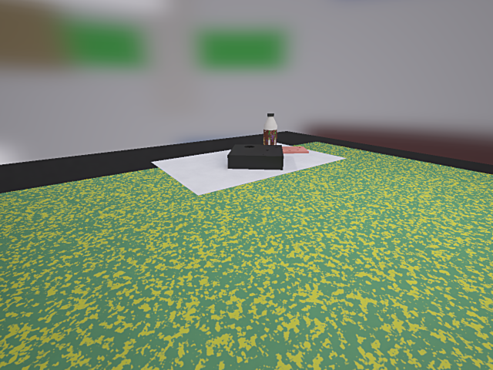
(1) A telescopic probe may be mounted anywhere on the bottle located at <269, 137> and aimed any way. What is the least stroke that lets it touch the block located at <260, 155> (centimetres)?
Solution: About 7.5 cm.
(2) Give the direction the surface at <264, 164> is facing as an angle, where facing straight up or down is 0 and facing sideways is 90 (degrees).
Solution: About 90 deg.
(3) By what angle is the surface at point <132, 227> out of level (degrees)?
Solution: About 0 deg.
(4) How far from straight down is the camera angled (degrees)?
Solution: About 70 deg.
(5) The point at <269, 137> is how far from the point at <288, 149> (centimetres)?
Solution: About 11.3 cm.
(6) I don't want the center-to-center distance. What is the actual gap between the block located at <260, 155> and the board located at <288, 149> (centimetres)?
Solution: About 6.0 cm.
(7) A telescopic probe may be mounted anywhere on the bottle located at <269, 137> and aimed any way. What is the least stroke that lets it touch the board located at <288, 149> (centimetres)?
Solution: About 2.0 cm.
